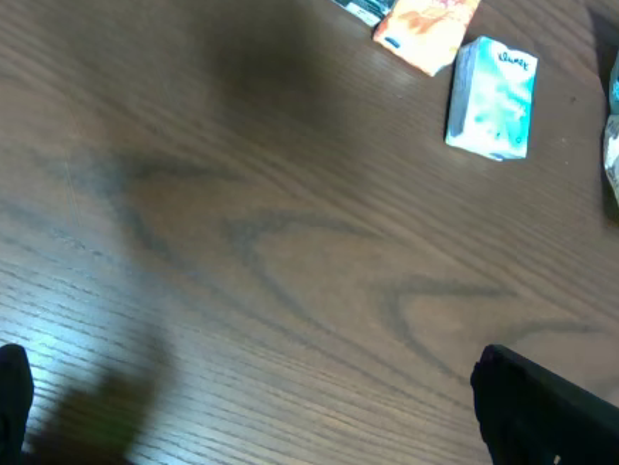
the snack packet near (489, 124), width
a. 5.4 centimeters
b. 3.7 centimeters
a.
How far back from the lens is the snack bag near (422, 27)?
a. 46.3 centimeters
b. 30.1 centimeters
c. 19.5 centimeters
d. 12.7 centimeters
b.
Estimate the physical length of the snack packet near (489, 124) from the picture.
a. 36.4 centimeters
b. 7.7 centimeters
c. 3.5 centimeters
d. 16.8 centimeters
b.
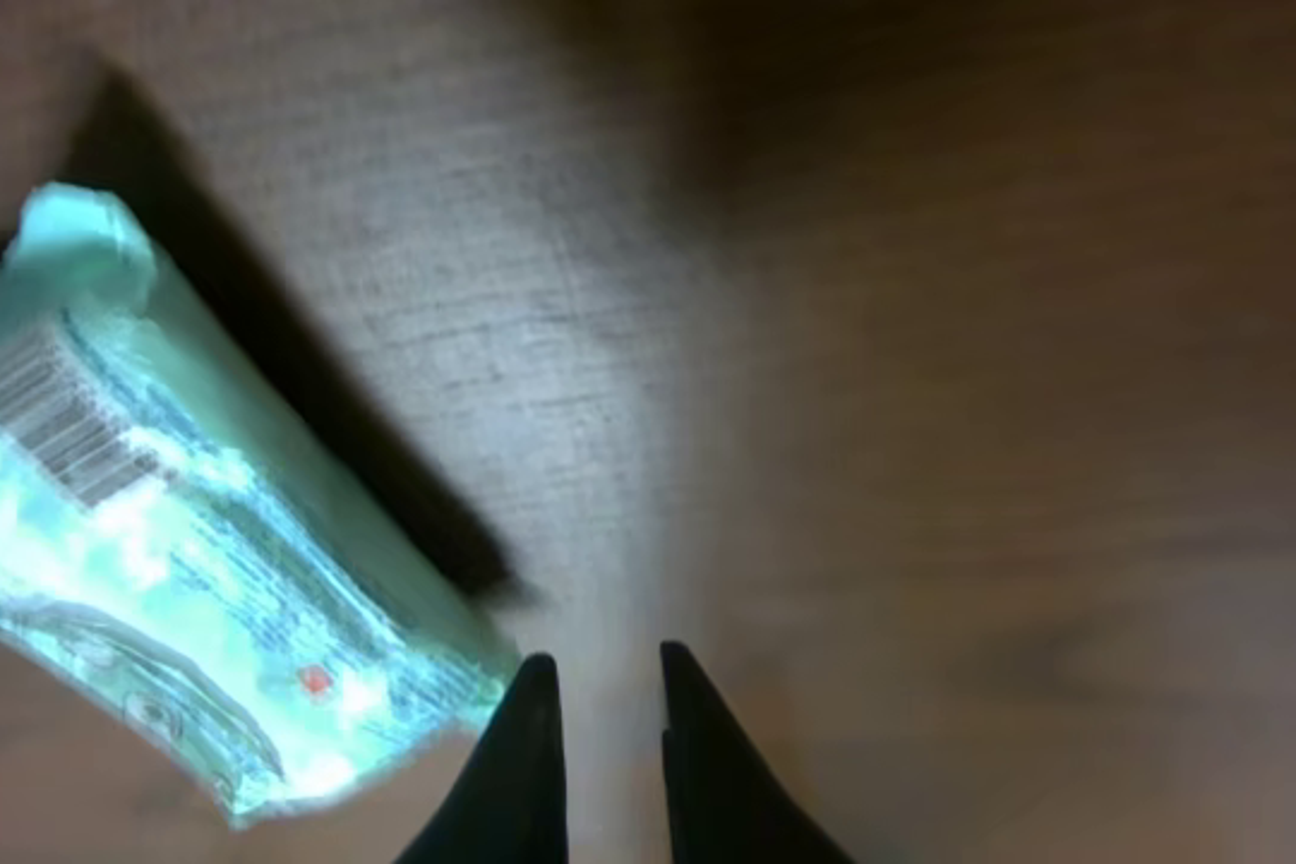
the barcode near (68, 423), width
1.3 centimeters
How far back from the lens is the green packet near (94, 505)?
a. 3.8 centimeters
b. 10.5 centimeters
c. 6.3 centimeters
d. 17.5 centimeters
b.
Estimate the physical length of the barcode near (68, 423) from the picture.
a. 2.3 centimeters
b. 1.1 centimeters
a.
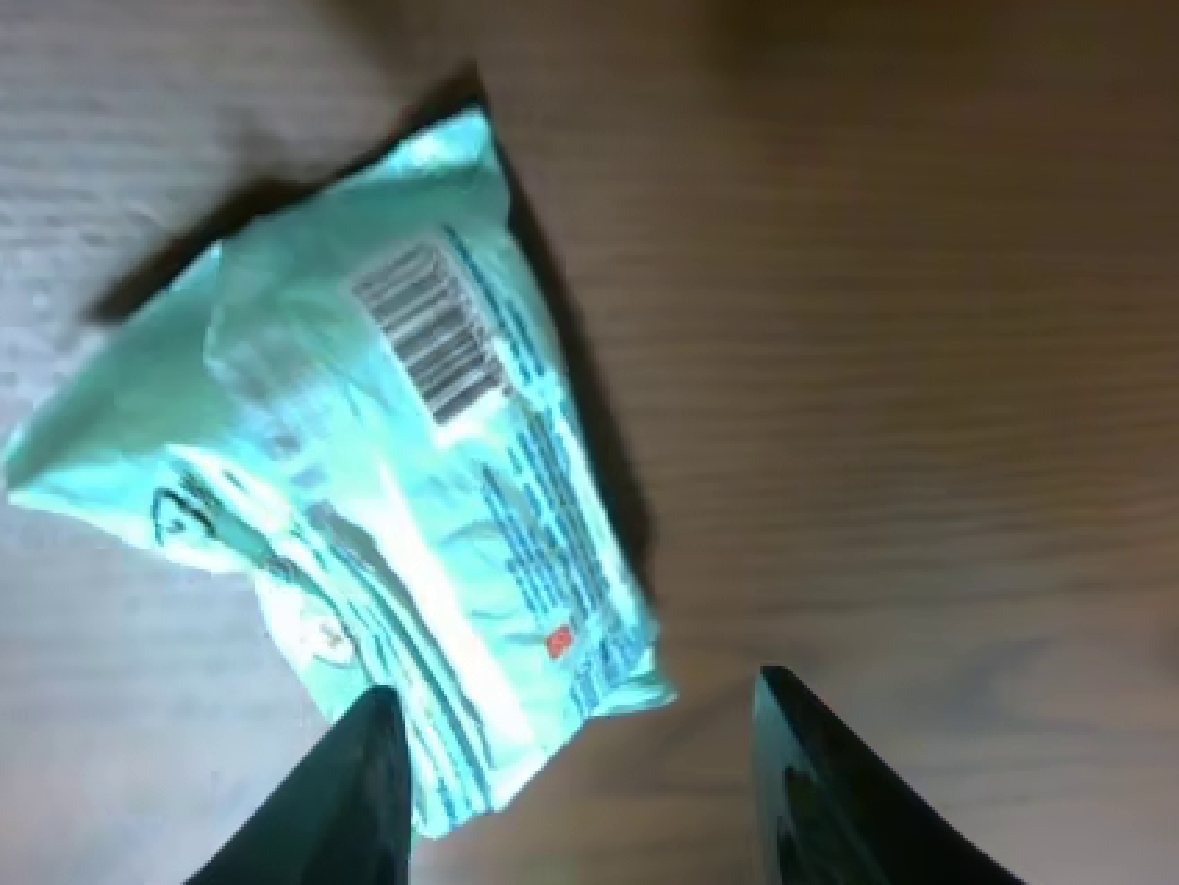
How far back from the lens is the green packet near (309, 436)?
a. 6.2 centimeters
b. 12.5 centimeters
b.
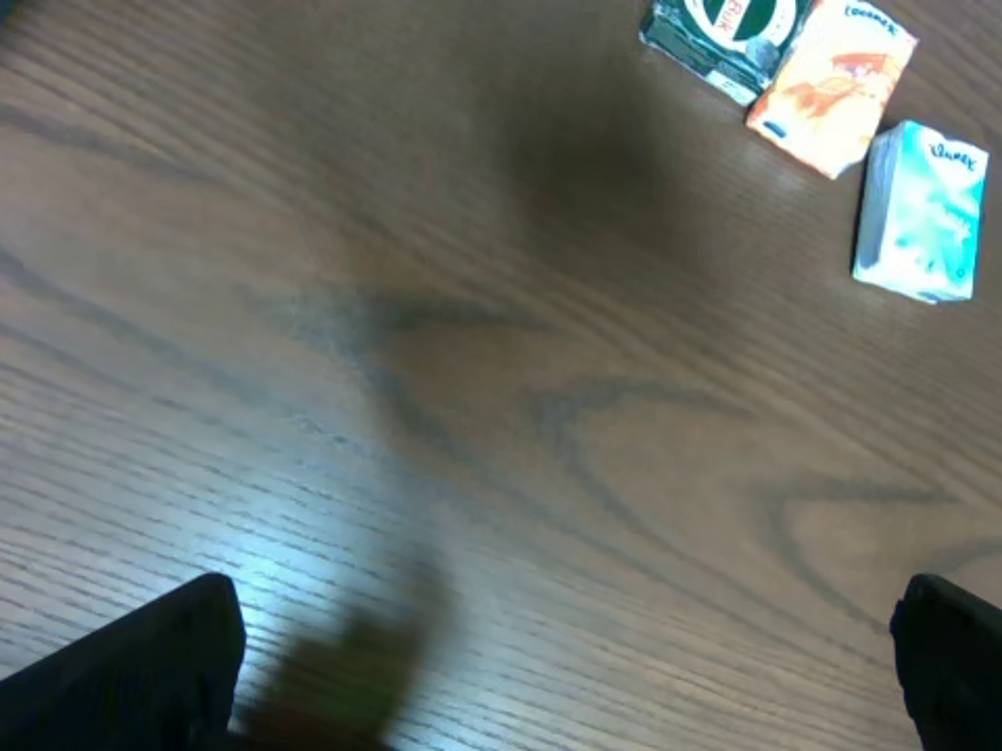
How far back from the lens is the snack bag near (815, 115)?
a. 30.1 centimeters
b. 15.1 centimeters
a.
